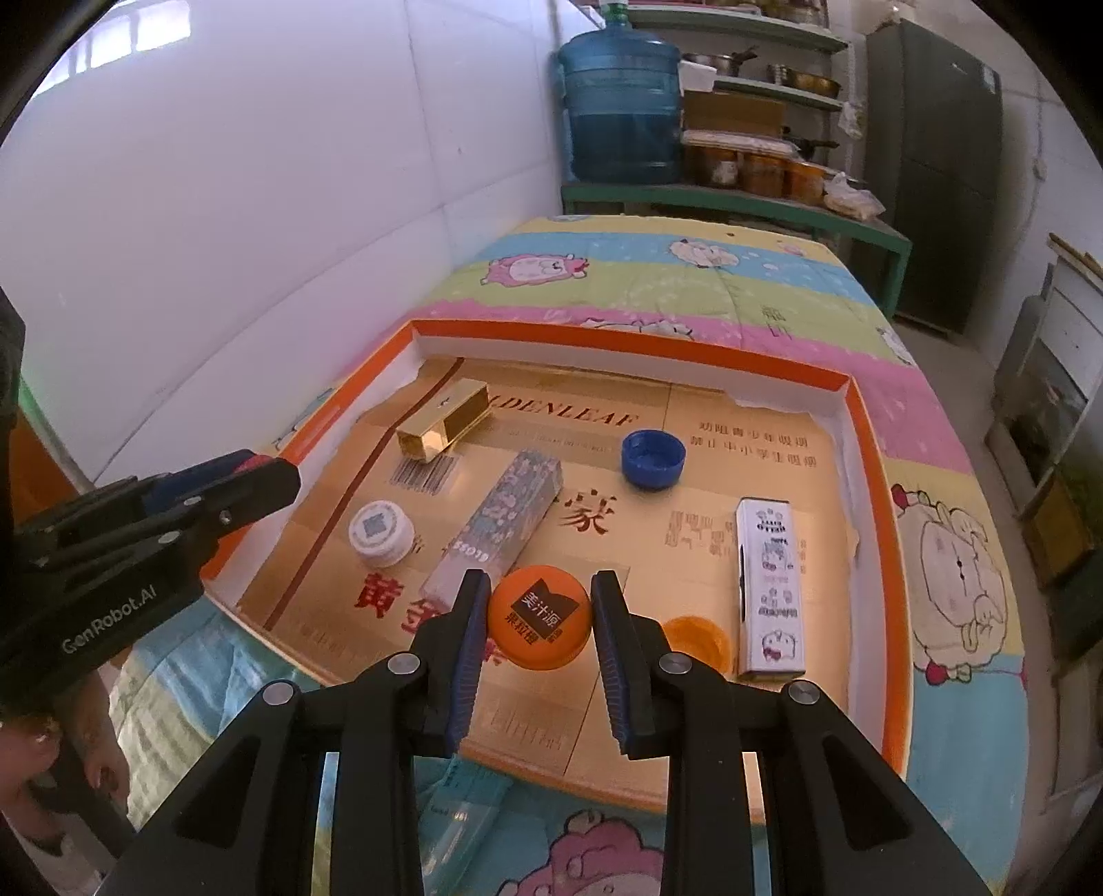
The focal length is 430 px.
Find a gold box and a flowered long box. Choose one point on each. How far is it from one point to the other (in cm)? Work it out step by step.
Gold box: pixel (442, 422), depth ~ 21.2 cm
Flowered long box: pixel (497, 520), depth ~ 16.7 cm
Offset across the image ~ 5.5 cm
Depth offset = 21.2 - 16.7 = 4.5 cm
Distance = sqrt(offset across the image**2 + depth offset**2) = sqrt(5.5**2 + 4.5**2) = 7.1 cm
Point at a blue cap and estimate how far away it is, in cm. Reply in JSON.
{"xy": [652, 457], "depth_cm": 19.9}
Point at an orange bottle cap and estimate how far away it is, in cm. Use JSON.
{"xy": [540, 617], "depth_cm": 11.3}
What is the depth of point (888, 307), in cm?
69.4
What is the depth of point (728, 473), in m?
0.197
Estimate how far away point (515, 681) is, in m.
0.144
